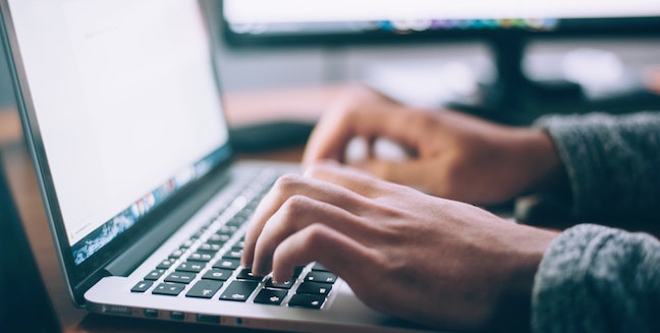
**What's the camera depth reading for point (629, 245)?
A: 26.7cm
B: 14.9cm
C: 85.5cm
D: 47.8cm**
D

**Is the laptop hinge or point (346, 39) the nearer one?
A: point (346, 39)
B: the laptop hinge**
B

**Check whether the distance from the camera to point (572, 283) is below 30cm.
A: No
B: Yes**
A

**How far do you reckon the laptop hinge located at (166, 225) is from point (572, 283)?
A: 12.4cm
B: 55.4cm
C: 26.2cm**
C

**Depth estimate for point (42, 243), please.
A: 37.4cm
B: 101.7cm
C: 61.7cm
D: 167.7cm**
C

